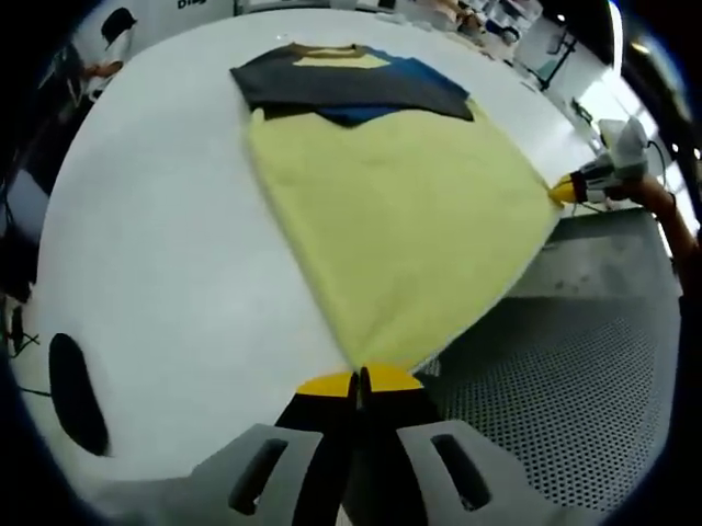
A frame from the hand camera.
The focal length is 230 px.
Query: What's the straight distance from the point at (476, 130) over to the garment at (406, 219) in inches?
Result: 8.6 in
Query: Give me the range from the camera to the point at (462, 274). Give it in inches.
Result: 6.4 in
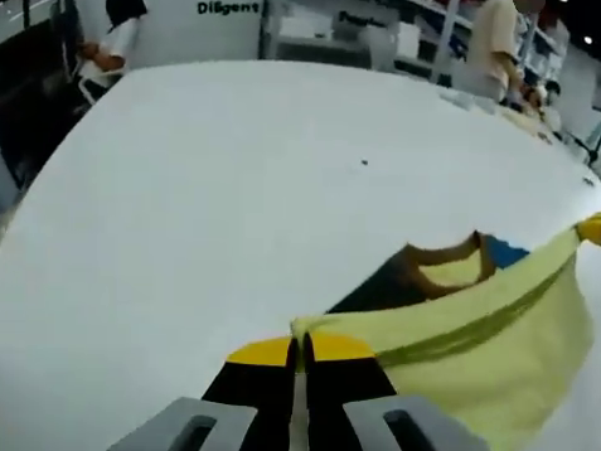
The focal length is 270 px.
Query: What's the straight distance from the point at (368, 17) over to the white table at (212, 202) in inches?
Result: 109.0 in
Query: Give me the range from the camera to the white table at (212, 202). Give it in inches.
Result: 10.2 in
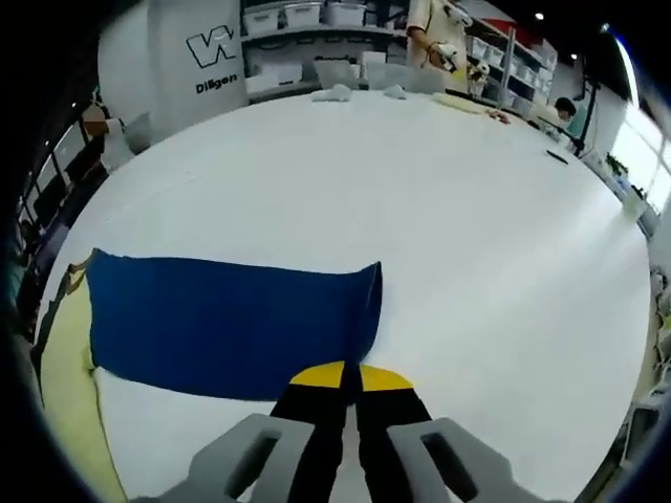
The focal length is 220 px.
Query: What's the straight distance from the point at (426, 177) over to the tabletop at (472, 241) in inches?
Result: 4.4 in
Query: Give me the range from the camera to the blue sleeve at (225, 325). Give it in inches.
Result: 5.1 in
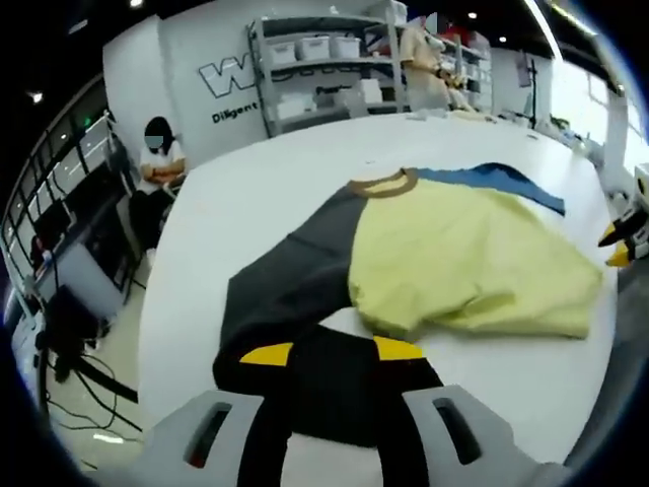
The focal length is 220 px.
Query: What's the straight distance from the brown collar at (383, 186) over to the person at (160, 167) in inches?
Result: 68.1 in
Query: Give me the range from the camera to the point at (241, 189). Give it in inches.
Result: 18.0 in
